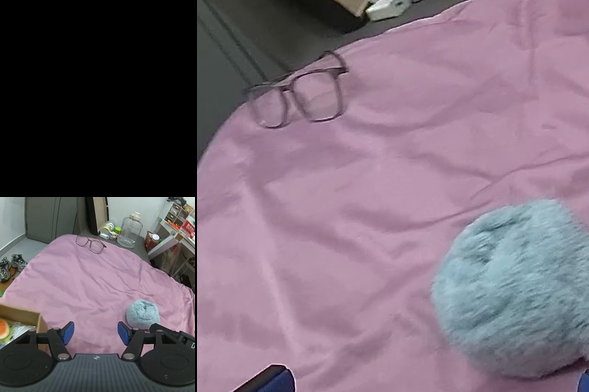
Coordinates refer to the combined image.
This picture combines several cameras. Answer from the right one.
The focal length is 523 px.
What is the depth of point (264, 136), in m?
0.498
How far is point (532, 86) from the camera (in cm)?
36.7
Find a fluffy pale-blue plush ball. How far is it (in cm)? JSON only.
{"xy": [531, 298], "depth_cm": 20.5}
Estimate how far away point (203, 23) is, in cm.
110.5
